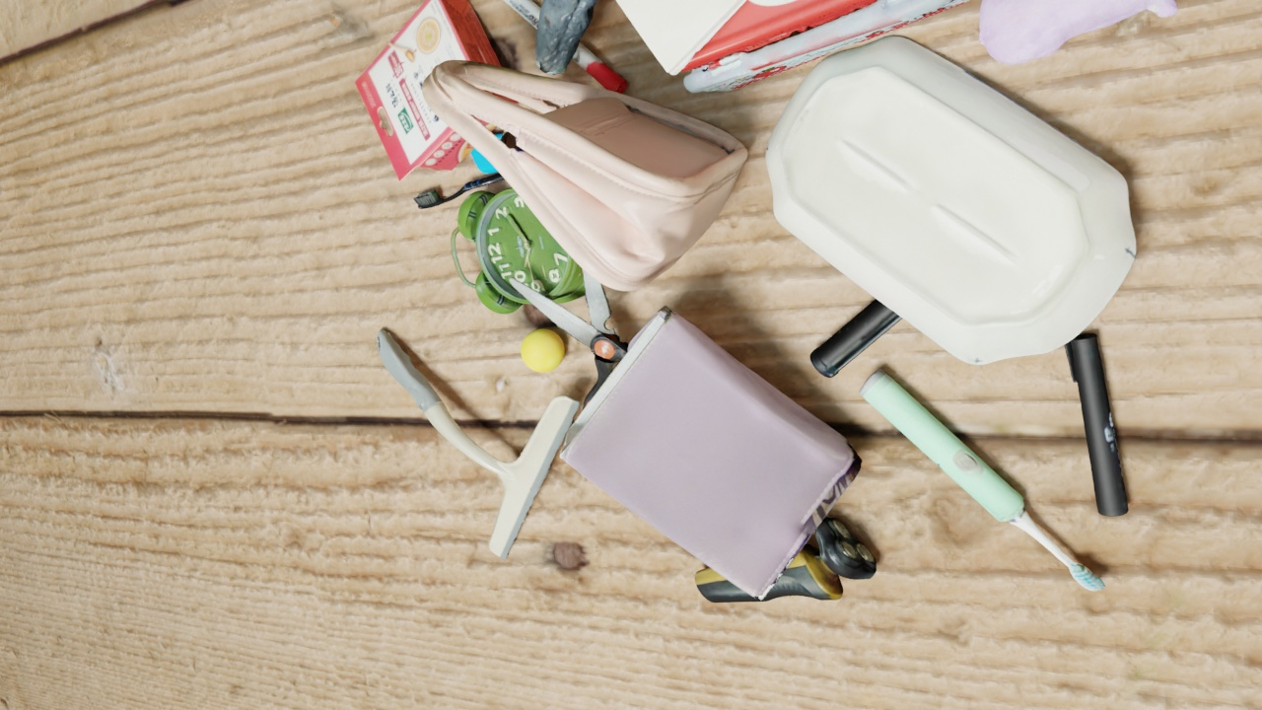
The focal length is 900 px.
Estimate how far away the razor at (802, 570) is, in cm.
77.7
